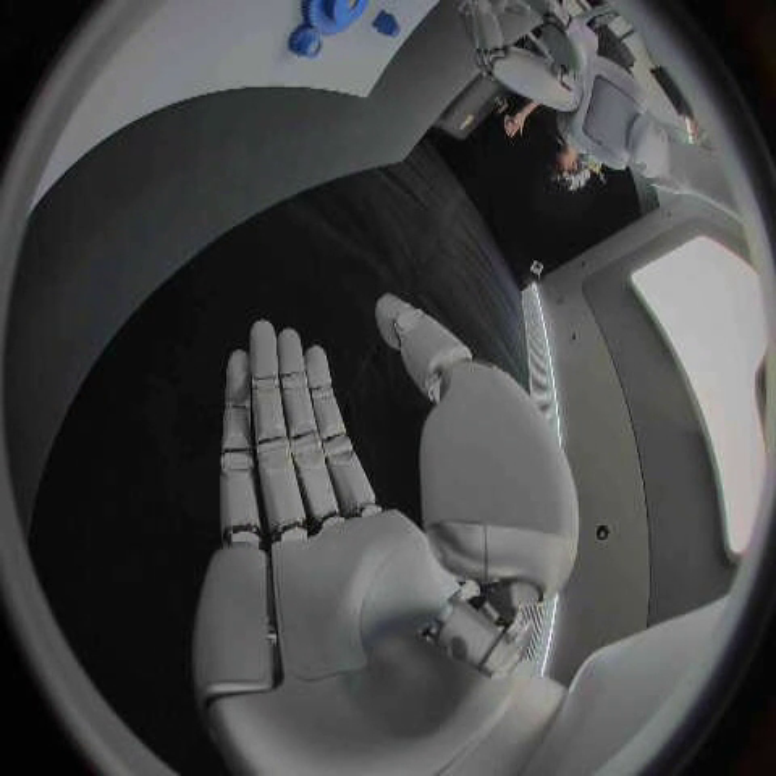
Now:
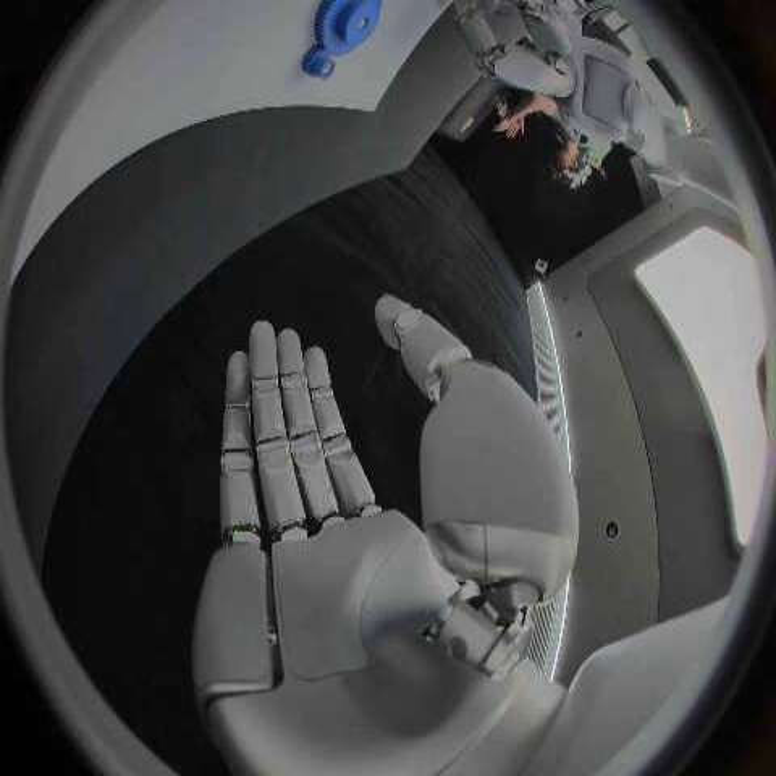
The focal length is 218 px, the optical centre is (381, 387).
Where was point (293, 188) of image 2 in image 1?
[282, 173]
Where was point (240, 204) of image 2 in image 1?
[225, 187]
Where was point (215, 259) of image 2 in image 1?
[200, 244]
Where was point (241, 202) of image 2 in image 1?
[227, 185]
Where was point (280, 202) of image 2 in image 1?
[269, 188]
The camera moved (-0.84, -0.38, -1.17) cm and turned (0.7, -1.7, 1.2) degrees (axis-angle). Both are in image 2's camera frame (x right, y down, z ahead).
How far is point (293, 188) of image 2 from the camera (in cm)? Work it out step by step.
Same point in image 1: (282, 173)
Lens distortion: too large to triangulate
Depth: about 23.5 cm
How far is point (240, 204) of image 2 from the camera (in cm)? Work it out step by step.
Same point in image 1: (225, 187)
Lens distortion: too large to triangulate
Depth: about 17.1 cm
